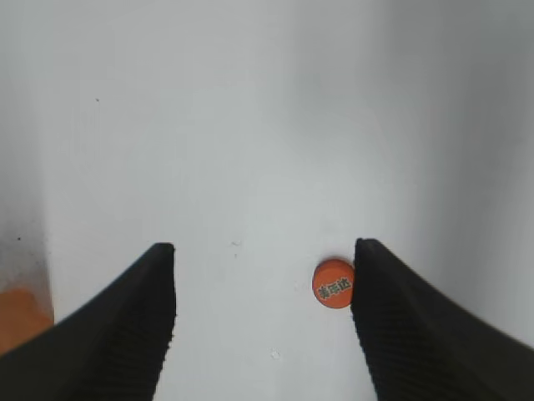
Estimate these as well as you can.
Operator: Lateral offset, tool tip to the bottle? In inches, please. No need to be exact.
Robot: 7 left
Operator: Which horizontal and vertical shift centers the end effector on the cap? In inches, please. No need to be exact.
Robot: 2 right, then 4 down
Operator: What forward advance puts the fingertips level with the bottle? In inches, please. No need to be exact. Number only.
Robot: 6
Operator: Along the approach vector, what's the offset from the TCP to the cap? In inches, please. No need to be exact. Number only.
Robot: 5
